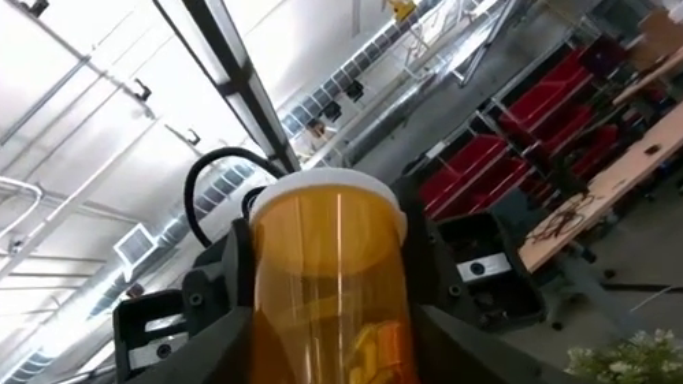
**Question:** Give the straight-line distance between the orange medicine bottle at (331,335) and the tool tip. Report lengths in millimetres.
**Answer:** 14 mm

